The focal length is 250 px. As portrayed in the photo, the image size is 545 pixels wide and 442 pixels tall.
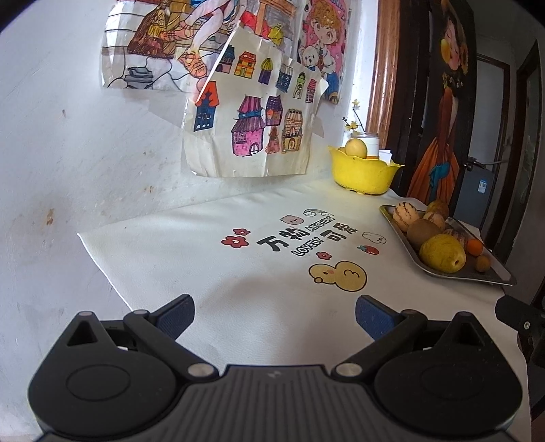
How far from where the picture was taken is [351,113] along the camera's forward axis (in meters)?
0.692

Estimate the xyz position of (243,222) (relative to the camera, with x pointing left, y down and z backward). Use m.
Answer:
(0.045, -0.019, -0.354)

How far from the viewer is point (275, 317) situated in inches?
7.58

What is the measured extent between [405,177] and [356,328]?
947 mm

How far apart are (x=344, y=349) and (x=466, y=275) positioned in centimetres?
23.8

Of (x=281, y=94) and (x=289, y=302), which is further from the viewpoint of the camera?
(x=281, y=94)

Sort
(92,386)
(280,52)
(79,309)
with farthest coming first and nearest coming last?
(280,52) → (79,309) → (92,386)

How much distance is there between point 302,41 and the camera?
44.0 centimetres

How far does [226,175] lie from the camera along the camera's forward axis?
1.316 ft

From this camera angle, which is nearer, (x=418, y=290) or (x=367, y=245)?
(x=418, y=290)

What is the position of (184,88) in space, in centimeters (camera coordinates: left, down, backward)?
(12.8, -21.0, -29.8)

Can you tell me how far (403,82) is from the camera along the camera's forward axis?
0.695 meters

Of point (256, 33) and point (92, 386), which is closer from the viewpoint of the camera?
point (92, 386)

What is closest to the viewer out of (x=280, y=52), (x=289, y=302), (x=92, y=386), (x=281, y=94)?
(x=92, y=386)

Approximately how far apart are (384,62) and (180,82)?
66.0cm

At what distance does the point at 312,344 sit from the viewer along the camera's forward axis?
169 millimetres

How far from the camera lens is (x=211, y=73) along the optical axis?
29.4 cm

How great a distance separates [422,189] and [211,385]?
1.257 metres

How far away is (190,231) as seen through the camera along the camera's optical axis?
303 millimetres

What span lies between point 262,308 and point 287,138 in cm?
42.3

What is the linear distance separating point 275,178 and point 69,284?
44.7 centimetres

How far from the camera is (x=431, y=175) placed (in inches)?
41.02

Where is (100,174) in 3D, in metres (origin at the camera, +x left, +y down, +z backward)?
(0.217, -0.077, -0.252)
